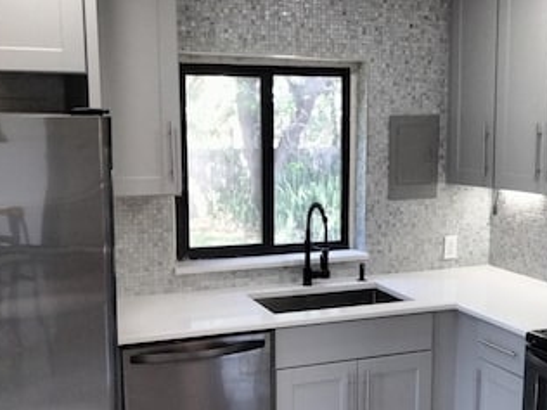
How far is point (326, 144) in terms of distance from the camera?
3.85 metres

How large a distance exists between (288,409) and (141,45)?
5.11ft

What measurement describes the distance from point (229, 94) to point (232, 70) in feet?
0.36

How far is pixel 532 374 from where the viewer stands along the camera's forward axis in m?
2.76

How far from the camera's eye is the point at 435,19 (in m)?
3.87

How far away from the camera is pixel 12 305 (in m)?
2.41

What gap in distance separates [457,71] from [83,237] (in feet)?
7.04

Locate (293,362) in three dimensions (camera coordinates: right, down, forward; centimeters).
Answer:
(8, 64, 312)

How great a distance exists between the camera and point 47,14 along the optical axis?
2749 mm

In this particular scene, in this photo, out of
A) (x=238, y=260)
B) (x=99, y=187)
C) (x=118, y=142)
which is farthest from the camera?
(x=238, y=260)

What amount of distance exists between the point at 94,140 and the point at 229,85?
50.1 inches

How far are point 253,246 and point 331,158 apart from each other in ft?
1.94

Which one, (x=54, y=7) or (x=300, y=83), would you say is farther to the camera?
(x=300, y=83)

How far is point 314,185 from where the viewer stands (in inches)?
151

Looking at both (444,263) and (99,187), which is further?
(444,263)

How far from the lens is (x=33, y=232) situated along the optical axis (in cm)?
241

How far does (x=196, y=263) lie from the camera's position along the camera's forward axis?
360 cm

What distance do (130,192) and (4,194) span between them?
0.78m

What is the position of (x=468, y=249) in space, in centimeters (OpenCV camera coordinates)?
(103, 24, 406)

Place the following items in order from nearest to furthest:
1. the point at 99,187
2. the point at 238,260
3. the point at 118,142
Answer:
the point at 99,187 < the point at 118,142 < the point at 238,260

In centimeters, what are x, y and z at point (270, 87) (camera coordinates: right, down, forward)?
(-1, -55, 369)

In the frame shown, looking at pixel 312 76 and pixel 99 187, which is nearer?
pixel 99 187

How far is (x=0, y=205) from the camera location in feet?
7.80
